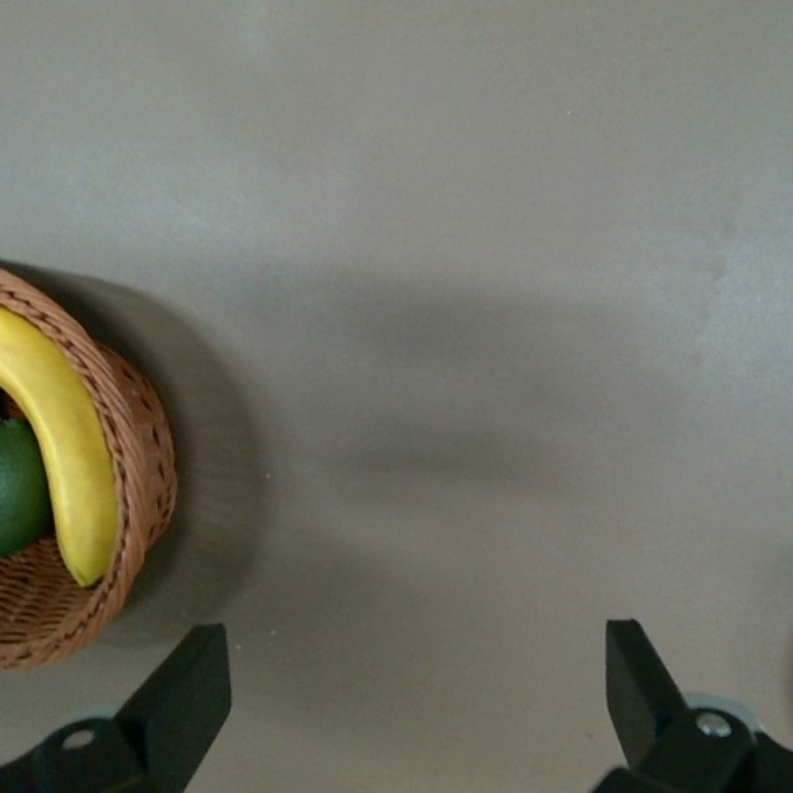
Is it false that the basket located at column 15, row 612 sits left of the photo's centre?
no
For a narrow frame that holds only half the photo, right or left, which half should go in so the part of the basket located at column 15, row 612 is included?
left
